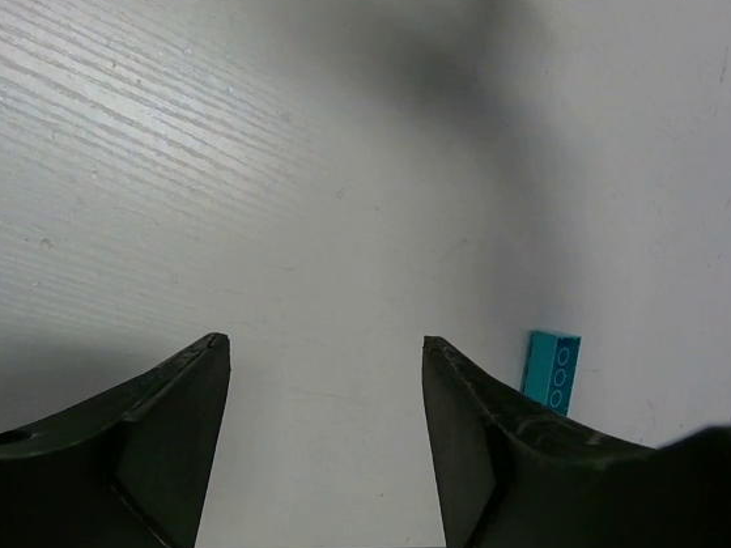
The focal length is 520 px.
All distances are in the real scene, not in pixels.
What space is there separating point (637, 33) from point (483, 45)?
17.8cm

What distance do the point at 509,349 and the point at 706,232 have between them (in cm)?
30.7

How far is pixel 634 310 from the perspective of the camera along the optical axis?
47.6 cm

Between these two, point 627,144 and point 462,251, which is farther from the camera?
point 627,144

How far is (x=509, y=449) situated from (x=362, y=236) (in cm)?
22.6

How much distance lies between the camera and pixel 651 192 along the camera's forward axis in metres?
0.466

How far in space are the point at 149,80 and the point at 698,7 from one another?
1.595 feet

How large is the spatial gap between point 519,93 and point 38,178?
11.45 inches

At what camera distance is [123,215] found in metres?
0.218

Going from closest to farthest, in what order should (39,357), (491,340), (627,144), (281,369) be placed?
(39,357) → (281,369) → (491,340) → (627,144)

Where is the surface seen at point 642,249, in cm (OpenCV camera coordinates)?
(24.8, -2.2, 47.0)

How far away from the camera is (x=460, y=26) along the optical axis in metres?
0.314

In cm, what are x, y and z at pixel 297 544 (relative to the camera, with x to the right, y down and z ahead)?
(-4.0, 15.8, 29.2)

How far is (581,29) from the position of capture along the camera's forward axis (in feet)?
1.247

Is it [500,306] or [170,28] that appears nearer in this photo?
[170,28]

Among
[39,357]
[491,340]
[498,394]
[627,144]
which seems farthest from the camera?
[627,144]

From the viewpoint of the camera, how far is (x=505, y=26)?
336 mm

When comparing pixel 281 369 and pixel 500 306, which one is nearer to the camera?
pixel 281 369

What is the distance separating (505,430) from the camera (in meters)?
0.079

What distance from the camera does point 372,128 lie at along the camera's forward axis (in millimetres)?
286

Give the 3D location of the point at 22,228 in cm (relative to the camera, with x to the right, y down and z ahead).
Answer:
(-13.6, -1.8, 19.6)

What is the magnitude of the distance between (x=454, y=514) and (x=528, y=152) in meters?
0.308

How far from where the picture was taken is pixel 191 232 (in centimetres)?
23.5
